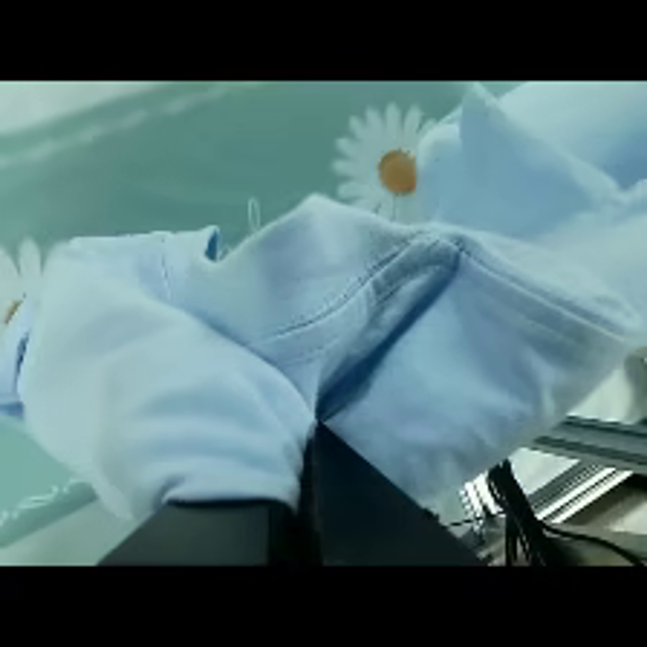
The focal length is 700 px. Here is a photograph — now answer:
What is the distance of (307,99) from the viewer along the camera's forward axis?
556 millimetres

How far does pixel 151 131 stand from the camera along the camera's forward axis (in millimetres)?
515

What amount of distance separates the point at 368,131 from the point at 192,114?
0.145 metres

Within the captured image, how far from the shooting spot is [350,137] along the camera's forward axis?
0.565m

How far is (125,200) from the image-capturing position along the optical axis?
19.89 inches

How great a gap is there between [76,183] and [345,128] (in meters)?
0.216

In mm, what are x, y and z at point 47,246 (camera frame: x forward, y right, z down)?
(486, -178, -62)

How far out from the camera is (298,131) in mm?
552

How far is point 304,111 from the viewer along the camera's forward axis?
1.819ft

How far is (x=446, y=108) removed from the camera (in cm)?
59.3

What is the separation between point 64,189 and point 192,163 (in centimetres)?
9.4

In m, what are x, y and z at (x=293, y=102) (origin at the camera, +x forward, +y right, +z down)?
(0.552, -0.007, -0.185)

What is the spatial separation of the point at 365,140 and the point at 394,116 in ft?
0.115

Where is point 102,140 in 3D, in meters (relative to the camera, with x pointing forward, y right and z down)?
(0.503, -0.144, -0.141)

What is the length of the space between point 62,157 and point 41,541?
0.883 feet

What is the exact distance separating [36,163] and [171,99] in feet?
0.364

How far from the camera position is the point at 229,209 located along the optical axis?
1.738 ft

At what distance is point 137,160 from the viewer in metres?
0.510
